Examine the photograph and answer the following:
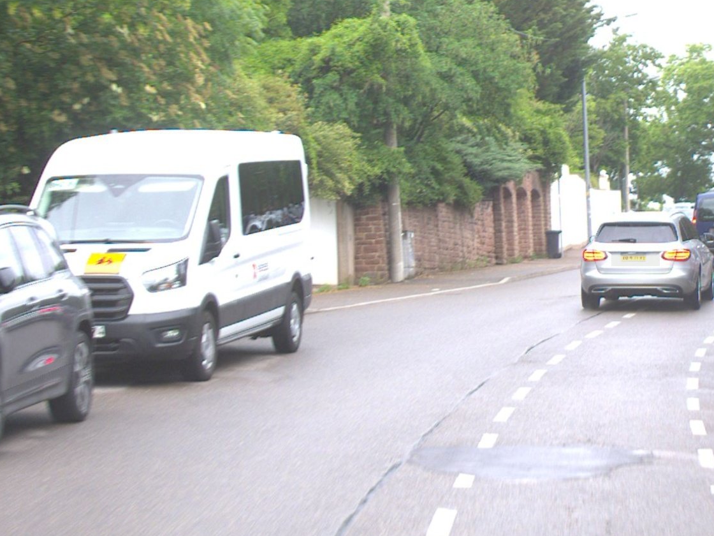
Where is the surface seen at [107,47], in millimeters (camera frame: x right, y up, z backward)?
(-3265, 2865, -28656)

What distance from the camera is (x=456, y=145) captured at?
5264 centimetres

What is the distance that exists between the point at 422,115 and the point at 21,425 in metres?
35.1

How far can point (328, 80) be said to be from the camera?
4956 cm

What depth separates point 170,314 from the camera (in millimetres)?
20396

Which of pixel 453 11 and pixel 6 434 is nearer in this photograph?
pixel 6 434

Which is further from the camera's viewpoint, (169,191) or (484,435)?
(169,191)

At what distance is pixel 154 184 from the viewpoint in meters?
21.9

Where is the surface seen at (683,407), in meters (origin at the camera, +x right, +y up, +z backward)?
(2.70, -1.15, -18.06)

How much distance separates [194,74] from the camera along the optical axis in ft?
98.2

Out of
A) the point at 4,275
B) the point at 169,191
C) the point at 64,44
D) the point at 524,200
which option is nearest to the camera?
the point at 4,275

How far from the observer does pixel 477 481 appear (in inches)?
516

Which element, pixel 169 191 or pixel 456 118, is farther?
pixel 456 118

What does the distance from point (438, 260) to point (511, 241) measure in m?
9.00

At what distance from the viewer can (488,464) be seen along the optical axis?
14125 millimetres

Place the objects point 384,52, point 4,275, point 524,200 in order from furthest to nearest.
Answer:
point 524,200
point 384,52
point 4,275

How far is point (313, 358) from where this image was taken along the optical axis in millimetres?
23882

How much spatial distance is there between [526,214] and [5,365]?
2054 inches

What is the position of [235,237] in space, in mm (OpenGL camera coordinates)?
(-1173, 297, -21196)

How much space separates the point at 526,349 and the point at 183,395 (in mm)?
5750

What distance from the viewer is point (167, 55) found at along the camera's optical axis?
96.5 feet

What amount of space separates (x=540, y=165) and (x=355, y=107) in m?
14.4

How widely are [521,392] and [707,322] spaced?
33.7 ft
